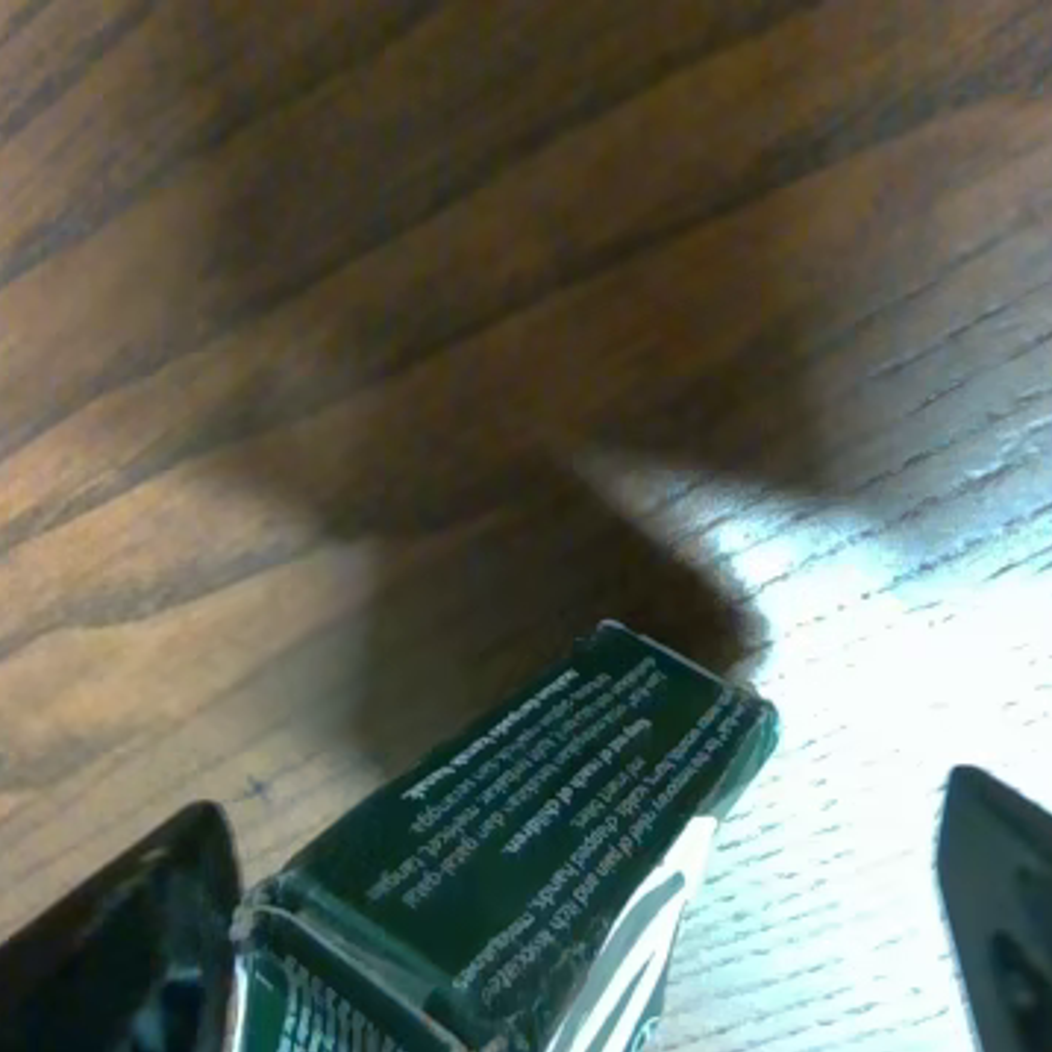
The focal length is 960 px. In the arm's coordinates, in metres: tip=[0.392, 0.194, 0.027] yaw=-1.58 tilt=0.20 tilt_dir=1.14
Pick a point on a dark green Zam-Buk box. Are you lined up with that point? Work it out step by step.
Dark green Zam-Buk box: pixel (459, 930)
Going straight down, the gripper lands at: (615, 693)
Gap right in the picture ≈ -0.005 m
Gap up in the picture ≈ 0.009 m, ignoring height (the point only appears below the landing spot because of the viewpoint)
Picture right, in the arm's axes = (cos(yaw), sin(yaw)) = (cos(-1.58), sin(-1.58)) = (-0.009, -1.000)
Picture up, in the arm's axes = (-sin(yaw), cos(yaw)) = (1.000, -0.009)
Move = gap right × picture right + gap up × picture up = -0.005 × (-0.009, -1.000) + 0.009 × (1.000, -0.009) = (0.009, 0.005) m
Goal = tip + move = (0.392, 0.194) + (0.009, 0.005) = (0.401, 0.199) m
Distance to move = √(0.009² + 0.005²) = 0.010 m
Lined up (within 0.02 m)? 0.010 < 0.02, so yes
